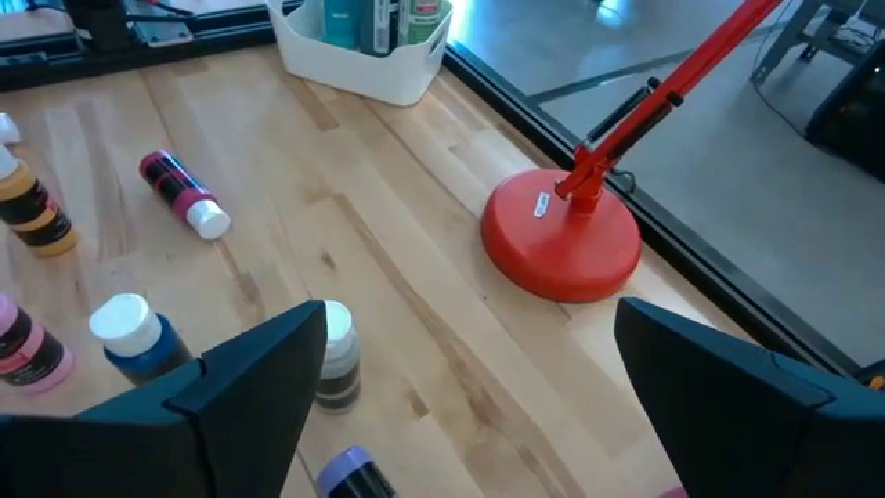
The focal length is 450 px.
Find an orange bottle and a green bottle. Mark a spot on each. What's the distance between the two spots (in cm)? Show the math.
Orange bottle: at (32, 213), depth ≈ 32.6 cm
Green bottle: at (422, 25), depth ≈ 52.9 cm
Gap across the image ≈ 36.4 cm
Depth gap = 52.9 − 32.6 = 20.3 cm
Distance = √(gap across the image² + depth gap²) = √(36.4² + 20.3²) = 41.7 cm
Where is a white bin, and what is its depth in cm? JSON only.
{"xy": [392, 78], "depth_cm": 50.8}
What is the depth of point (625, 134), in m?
0.354
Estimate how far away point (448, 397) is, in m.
0.321
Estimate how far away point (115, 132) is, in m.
0.456
